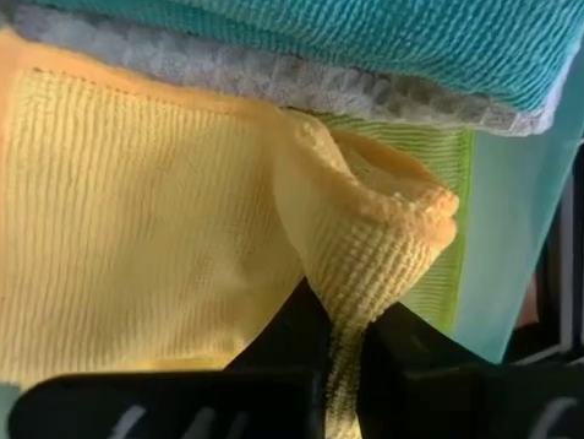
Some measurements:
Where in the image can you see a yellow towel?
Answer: (121, 209)
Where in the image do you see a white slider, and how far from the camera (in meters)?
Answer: No white slider in view
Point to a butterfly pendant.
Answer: Can't see any butterfly pendant
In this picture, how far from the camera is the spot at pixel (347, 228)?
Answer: Roughly 0.080 m
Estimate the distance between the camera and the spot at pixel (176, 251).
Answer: Roughly 0.113 m
